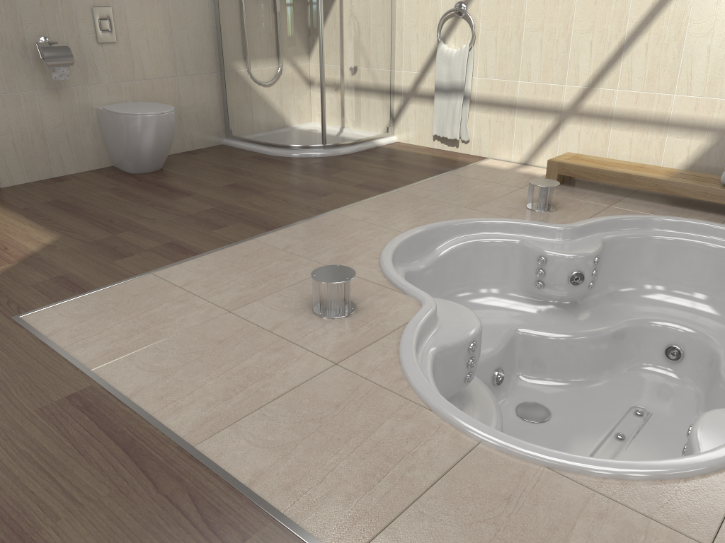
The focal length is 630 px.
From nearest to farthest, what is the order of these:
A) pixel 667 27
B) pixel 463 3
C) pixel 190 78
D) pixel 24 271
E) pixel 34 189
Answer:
pixel 24 271
pixel 667 27
pixel 34 189
pixel 463 3
pixel 190 78

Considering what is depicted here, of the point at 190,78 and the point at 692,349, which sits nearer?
the point at 692,349

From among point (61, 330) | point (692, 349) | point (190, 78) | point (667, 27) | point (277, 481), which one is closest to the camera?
point (277, 481)

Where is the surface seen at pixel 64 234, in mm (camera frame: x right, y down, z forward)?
(-1346, -168, 2833)

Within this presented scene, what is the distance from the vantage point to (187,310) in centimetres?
213

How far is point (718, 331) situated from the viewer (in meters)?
2.79

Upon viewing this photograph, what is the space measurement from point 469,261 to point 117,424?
182cm

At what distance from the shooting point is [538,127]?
3.86m

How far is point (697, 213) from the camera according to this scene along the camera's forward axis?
3.08m

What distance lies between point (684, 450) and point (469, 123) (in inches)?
114

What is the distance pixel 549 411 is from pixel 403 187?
147cm

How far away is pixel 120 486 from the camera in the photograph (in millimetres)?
1366

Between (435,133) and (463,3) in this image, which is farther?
(435,133)

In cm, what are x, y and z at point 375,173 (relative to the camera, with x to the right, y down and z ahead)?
(8, -59, 380)

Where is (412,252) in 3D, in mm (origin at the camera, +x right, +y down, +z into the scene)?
(223, -87, 2801)

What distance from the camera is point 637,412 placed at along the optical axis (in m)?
2.66

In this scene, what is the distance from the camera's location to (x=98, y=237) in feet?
9.18

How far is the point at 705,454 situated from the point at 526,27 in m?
2.96

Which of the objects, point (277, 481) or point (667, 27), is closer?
point (277, 481)

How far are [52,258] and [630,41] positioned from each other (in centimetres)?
306

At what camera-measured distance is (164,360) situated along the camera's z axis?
1841mm

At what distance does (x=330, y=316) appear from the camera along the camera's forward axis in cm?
208

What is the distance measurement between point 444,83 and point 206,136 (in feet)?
5.57
